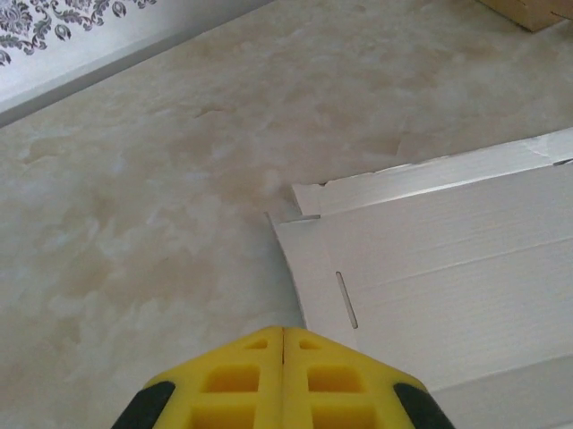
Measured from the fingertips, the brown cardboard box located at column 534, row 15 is 44 centimetres away.
